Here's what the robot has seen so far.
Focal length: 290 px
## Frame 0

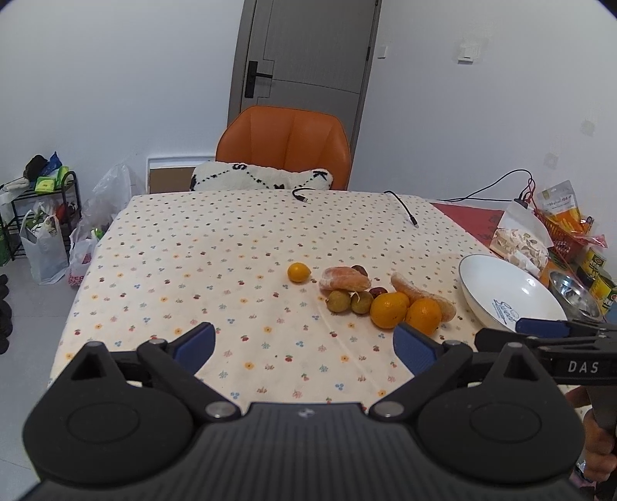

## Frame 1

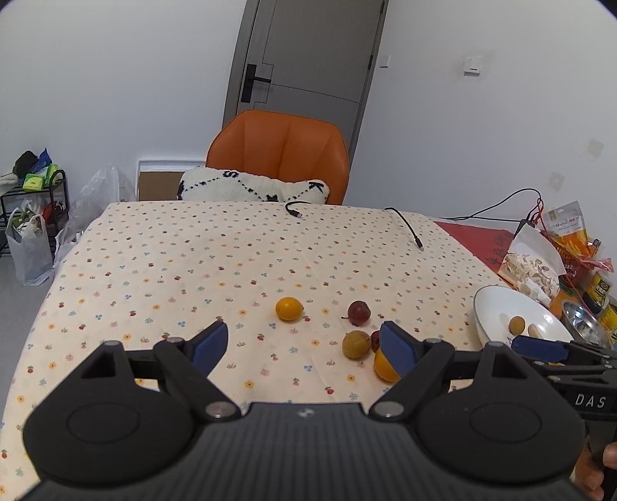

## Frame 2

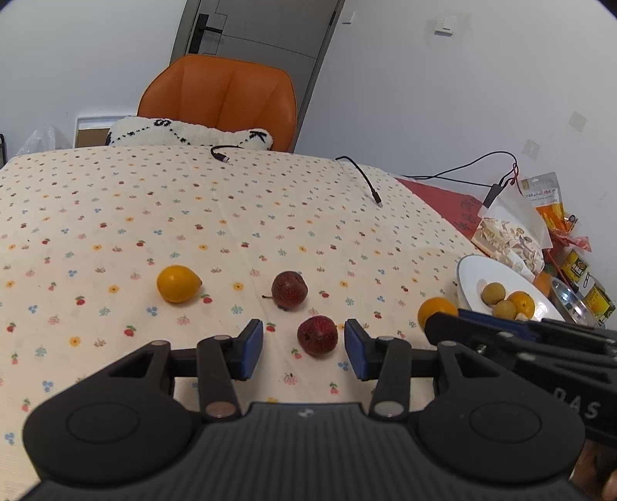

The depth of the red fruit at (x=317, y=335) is 0.161m.
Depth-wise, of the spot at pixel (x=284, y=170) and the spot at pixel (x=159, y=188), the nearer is the spot at pixel (x=159, y=188).
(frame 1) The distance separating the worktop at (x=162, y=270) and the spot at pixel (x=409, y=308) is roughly 0.303m.
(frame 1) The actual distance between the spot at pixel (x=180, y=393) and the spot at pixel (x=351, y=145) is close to 1.941m.
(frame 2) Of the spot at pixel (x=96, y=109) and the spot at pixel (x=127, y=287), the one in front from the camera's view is the spot at pixel (x=127, y=287).
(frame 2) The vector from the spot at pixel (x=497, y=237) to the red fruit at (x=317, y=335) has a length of 0.398m.
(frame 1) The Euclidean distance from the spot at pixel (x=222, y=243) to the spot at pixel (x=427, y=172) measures 1.175m.
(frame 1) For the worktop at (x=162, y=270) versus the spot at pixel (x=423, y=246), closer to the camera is the worktop at (x=162, y=270).
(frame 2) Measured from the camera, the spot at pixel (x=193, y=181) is 0.305m away.
